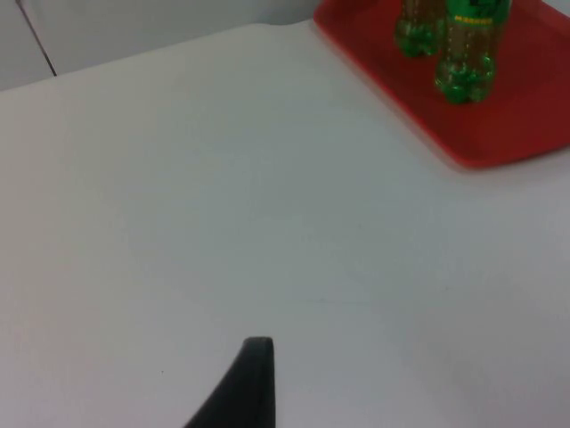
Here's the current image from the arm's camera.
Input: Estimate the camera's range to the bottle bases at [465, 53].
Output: Around 22.1 inches.
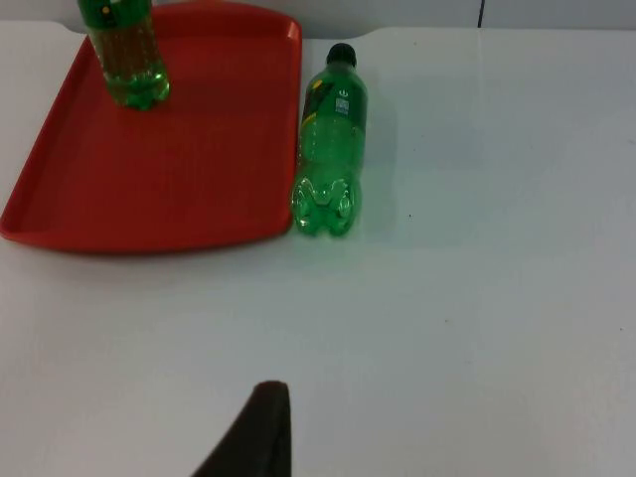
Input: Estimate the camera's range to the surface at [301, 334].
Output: Around 17.9 inches.
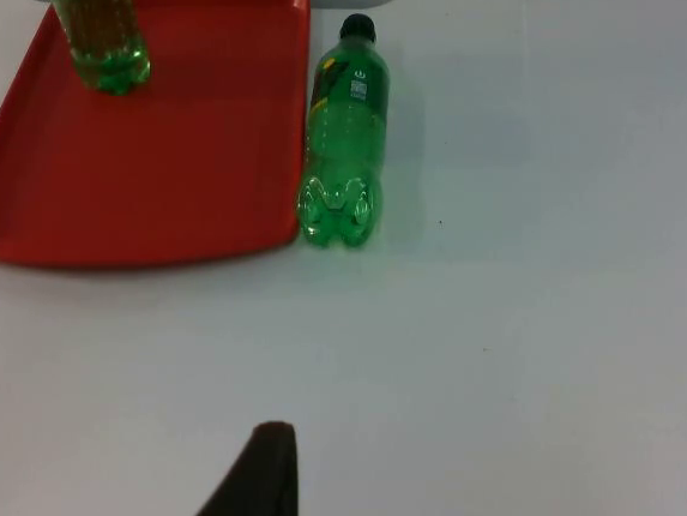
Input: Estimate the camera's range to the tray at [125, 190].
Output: Around 22.2 inches.
